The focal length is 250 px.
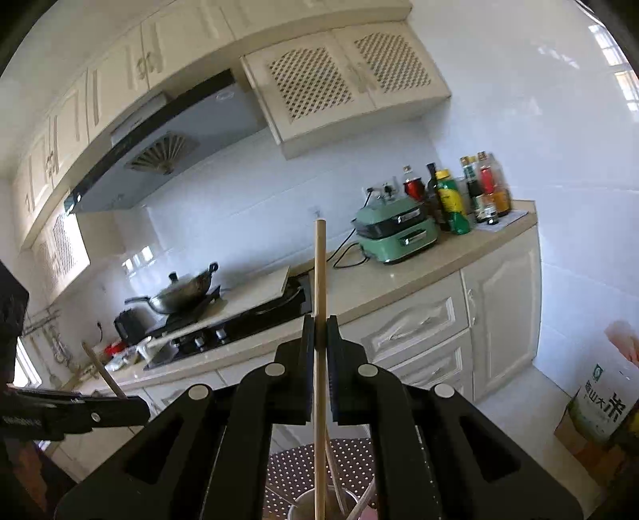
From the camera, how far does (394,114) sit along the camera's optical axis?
88.9 cm

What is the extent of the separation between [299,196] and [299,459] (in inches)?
40.57

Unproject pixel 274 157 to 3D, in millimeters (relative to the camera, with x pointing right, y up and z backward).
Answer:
(-210, 490, -1083)

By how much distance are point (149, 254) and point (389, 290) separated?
1.234m

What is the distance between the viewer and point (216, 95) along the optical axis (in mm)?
579

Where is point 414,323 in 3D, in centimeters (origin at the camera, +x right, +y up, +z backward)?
(28.0, -18.3, -66.6)

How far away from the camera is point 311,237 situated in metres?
1.165

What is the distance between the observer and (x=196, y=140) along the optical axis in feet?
2.728

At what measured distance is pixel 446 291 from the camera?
0.649 metres

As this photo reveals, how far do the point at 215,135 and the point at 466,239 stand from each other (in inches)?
41.04

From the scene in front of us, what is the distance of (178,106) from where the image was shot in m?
0.559

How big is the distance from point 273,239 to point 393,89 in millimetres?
852

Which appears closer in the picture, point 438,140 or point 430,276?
point 430,276

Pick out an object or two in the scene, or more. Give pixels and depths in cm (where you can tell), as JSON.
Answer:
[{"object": "cup", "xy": [308, 502]}, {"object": "pale chopstick", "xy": [320, 272], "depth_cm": 12.4}]

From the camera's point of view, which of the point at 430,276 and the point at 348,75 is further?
the point at 348,75

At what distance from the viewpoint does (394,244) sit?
75.1 cm

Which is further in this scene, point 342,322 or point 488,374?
point 488,374

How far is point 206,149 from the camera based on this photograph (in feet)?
3.186
